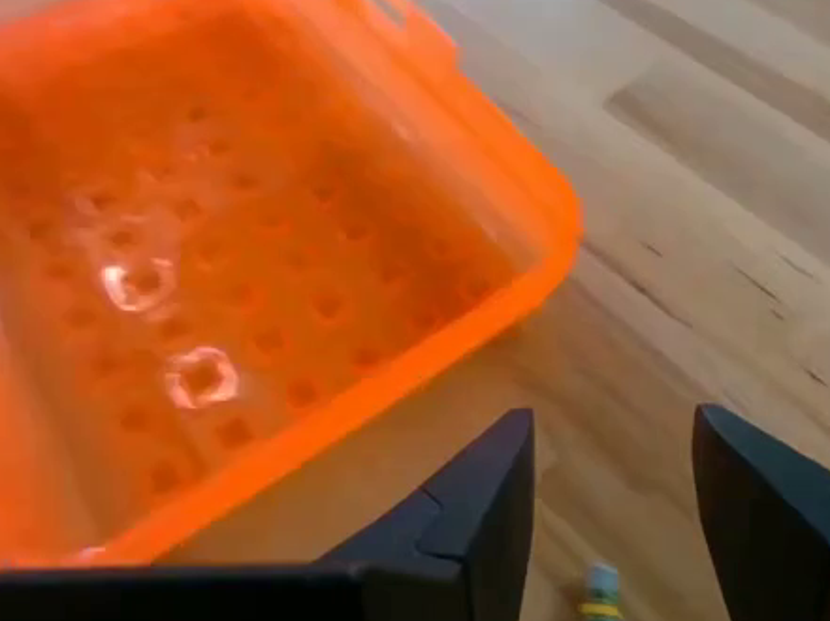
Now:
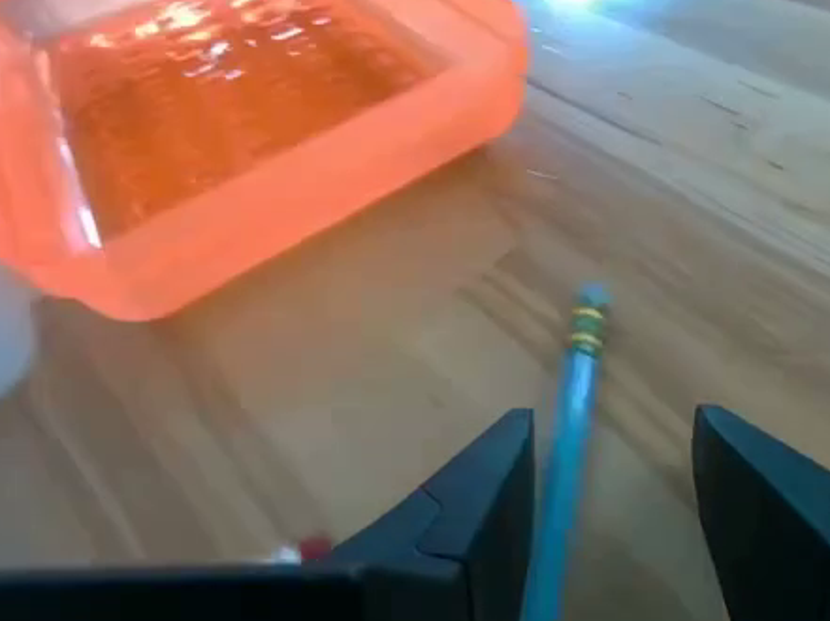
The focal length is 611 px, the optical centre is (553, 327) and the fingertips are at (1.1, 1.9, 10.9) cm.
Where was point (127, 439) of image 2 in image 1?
out of view
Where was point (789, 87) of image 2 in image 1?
[827, 267]
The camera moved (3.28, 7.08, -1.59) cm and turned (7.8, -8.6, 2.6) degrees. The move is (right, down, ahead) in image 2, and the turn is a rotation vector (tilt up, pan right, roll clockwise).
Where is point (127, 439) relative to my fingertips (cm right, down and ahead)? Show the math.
Match in image 1: out of view, so can't triangulate
Estimated depth ≈ 13.3 cm
Right of the camera = (x - centre x) · depth / focal length = (127 - 553) · 13.3 / 611 = -9.3 cm
Down from the camera = (y - centre y) · depth / focal length = (439 - 327) · 13.3 / 611 = 2.4 cm
From the fingertips = (right, down, depth) - fingertips = (-9.3, 2.4, 13.3) - (1.1, 1.9, 10.9) = (-10.4, 0.5, 2.4) cm
Is that point where the fingertips would close? no
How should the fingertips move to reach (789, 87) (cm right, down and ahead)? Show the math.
Match in image 1: (827, 267)
Lens distortion: small
Without the rotation = (827, 267) rotated by (-7.8, 8.6, -2.6) degrees = (943, 333)
Parallax in y = 333 - 87 = 246 px
Pixels from centre = 333 - 327 = 6 px
Depth = (focal length · move down - pixels from centre · move ahead) / parallax = (611 · 7.08 - 6 · (-1.59)) / 246 = (4325.88 - (-9.54)) / 246 = 4335.42 / 246 = 17.6 cm
Right of the camera = (x - centre x) · depth / focal length = (789 - 553) · 17.6 / 611 = 6.8 cm
Down from the camera = (y - centre y) · depth / focal length = (87 - 327) · 17.6 / 611 = -6.9 cm
From the fingertips = (right, down, depth) - fingertips = (6.8, -6.9, 17.6) - (1.1, 1.9, 10.9) = (5.7, -8.8, 6.7) cm
Is that point where the fingertips would close? no
